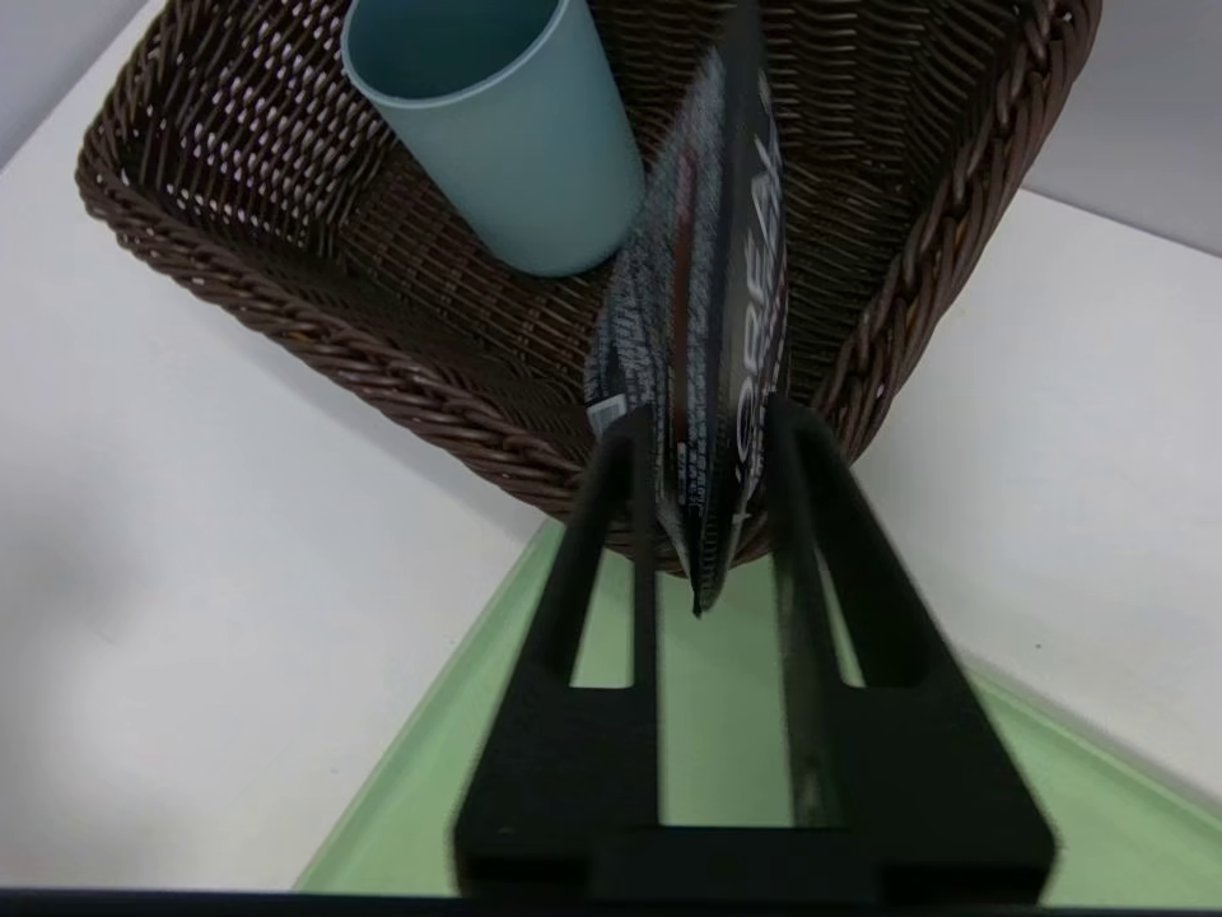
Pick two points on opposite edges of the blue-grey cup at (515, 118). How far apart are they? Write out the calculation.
Actual size ≈ 6.7 cm
Edges: (414, 155), (614, 83)
Apparent size = √((614 − 414)² + (155 − 83)²) = 213 px
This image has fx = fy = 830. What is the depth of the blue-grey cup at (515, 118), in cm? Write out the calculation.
Depth = focal length × actual size / apparent size = 830 × 6.7 / 213 = 26.1 cm
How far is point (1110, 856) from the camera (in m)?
0.224
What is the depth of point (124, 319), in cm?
40.1
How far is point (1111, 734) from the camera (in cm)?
23.7
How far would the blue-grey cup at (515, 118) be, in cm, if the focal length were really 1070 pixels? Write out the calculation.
Depth = focal length × actual size / apparent size = 1070 × 6.7 / 213 = 33.7 cm
